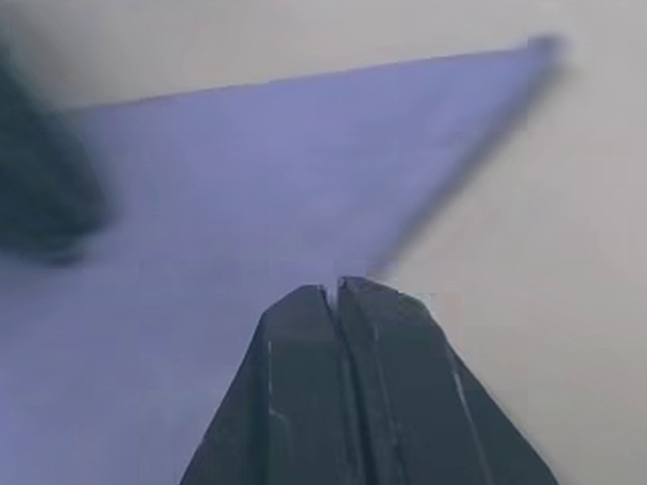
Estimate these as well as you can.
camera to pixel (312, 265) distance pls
0.100m.

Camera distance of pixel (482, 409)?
0.072m.

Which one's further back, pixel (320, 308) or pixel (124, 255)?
Pixel (124, 255).

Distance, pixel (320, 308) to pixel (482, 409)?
0.020m.

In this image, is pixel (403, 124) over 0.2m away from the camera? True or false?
False.

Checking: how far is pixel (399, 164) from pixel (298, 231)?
0.017m.

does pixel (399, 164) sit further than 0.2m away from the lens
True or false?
False.

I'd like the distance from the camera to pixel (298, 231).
0.104m.

